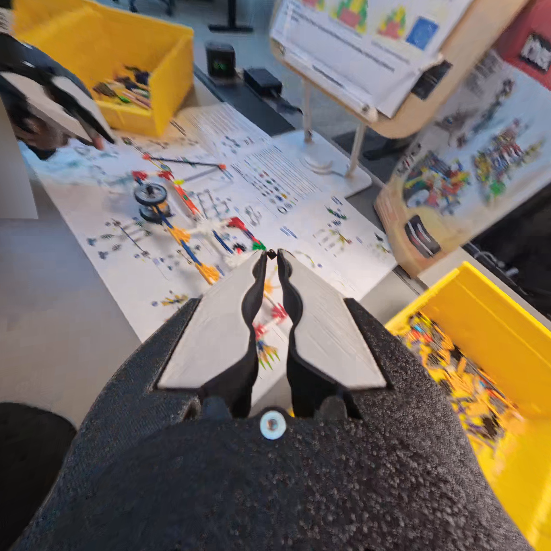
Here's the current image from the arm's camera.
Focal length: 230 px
In camera coordinates, the spot at pixel (292, 180) has a depth of 47.7 cm.
From the lens, the sheet at (298, 208) is about 43.7 cm away.
Measured point to point, the spot at pixel (182, 213) and the spot at pixel (193, 106) are 35.0 cm apart.
